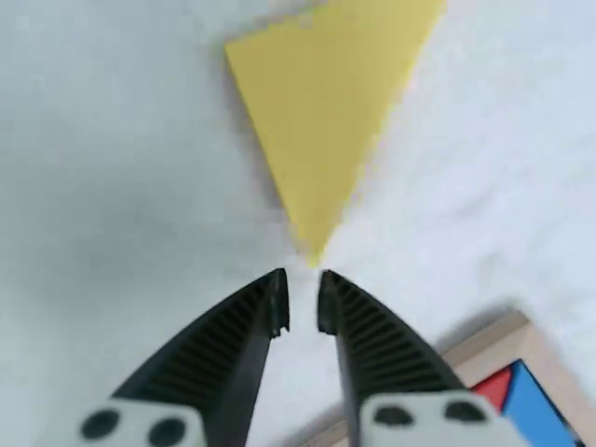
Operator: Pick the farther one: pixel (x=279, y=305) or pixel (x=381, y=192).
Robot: Pixel (x=381, y=192)
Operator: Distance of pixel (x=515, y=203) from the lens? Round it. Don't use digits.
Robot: Fourteen centimetres
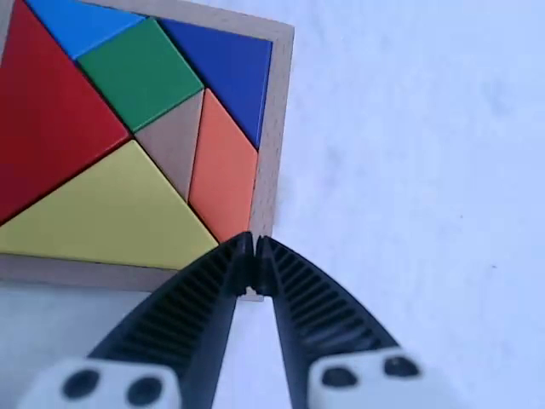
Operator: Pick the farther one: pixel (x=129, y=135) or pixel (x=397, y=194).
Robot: Pixel (x=397, y=194)
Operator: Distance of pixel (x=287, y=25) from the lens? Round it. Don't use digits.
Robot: Eighteen centimetres
